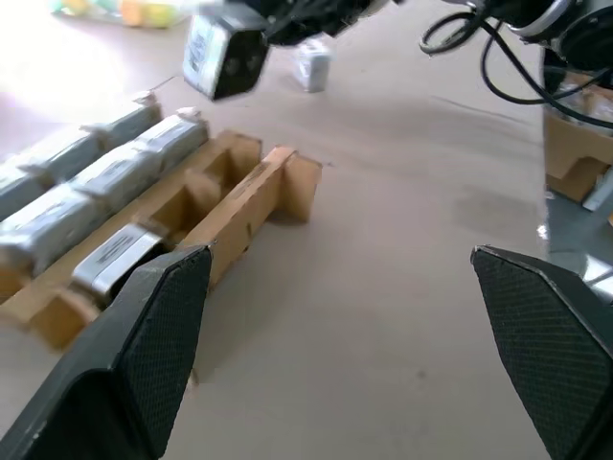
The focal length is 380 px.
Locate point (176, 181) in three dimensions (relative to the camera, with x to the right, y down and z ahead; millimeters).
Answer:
(-81, -31, 233)

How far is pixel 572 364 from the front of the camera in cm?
6.4

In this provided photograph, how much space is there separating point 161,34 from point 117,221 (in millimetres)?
383

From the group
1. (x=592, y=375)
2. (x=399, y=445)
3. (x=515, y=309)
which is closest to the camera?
(x=592, y=375)

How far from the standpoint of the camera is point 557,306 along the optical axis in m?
0.068

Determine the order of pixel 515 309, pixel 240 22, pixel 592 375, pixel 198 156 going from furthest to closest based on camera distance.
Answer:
pixel 198 156 → pixel 240 22 → pixel 515 309 → pixel 592 375

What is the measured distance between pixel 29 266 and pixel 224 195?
120 millimetres

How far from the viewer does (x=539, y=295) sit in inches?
2.90

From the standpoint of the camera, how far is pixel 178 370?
0.078 metres

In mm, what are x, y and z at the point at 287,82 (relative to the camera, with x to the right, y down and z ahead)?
(-21, -163, 413)

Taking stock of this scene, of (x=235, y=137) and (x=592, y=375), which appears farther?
(x=235, y=137)

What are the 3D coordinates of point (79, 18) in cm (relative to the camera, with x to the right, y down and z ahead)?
(-30.4, -28.6, 49.9)

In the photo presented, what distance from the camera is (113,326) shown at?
2.46 inches

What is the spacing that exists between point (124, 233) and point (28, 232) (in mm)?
43

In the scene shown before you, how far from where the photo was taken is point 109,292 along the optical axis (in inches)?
6.58

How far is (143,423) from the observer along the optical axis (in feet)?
0.207

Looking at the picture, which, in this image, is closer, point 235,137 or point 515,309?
point 515,309

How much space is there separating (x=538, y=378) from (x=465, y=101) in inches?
15.92

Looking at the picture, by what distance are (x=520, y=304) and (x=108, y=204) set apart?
0.665 feet

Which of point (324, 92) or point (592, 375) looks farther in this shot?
point (324, 92)

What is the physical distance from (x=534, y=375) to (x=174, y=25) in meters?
0.574

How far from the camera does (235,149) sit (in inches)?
10.25

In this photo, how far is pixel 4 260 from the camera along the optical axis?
175mm
